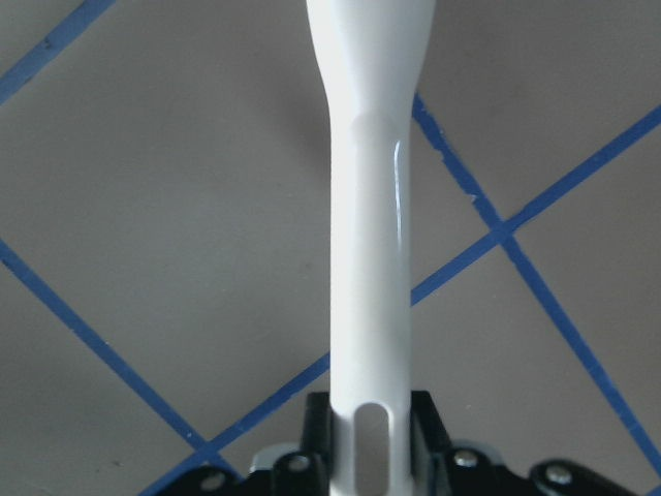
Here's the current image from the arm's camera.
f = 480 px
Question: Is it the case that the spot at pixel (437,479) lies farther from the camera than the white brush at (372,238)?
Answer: No.

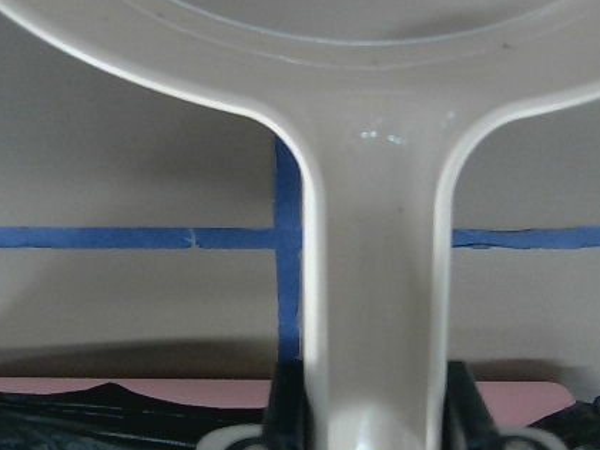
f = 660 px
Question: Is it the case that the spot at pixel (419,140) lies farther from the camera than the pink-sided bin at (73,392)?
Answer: No.

